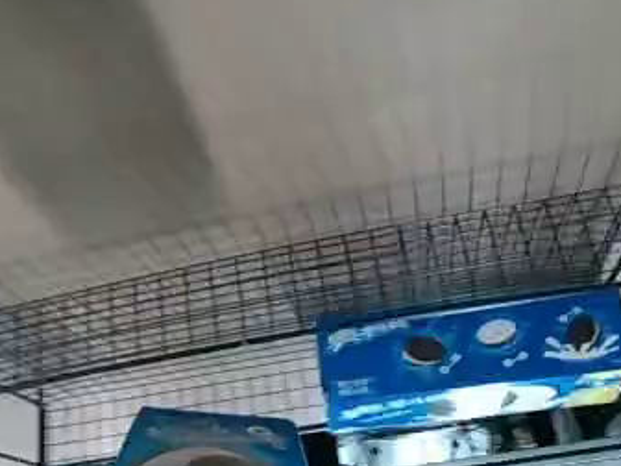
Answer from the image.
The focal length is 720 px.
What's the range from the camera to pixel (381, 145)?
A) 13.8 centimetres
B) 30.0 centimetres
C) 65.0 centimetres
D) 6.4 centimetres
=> B
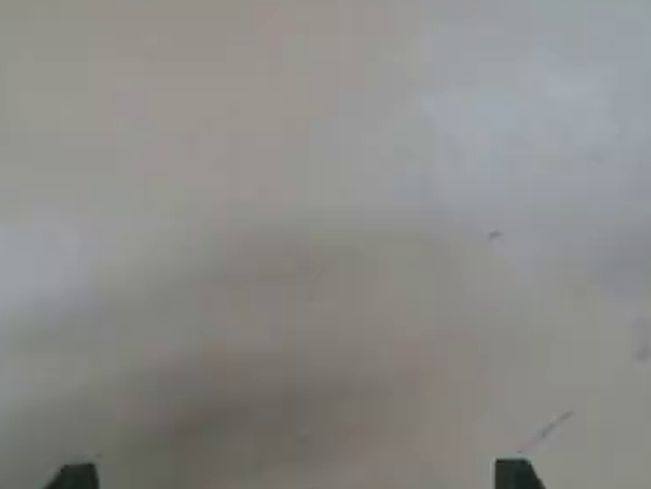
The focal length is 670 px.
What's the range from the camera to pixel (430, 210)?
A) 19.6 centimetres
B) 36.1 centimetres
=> B
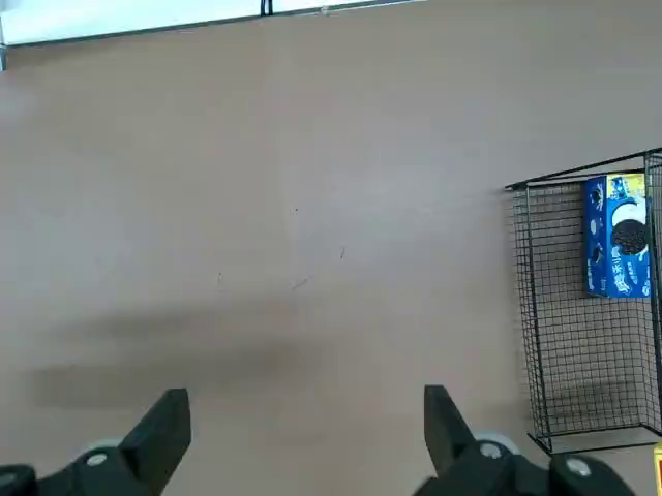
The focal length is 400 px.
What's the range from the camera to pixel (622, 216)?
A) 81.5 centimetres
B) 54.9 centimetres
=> B
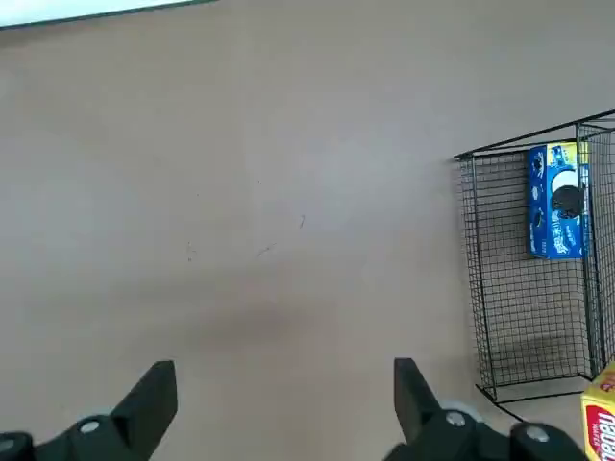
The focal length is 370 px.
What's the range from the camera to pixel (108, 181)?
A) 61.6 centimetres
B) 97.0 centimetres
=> A
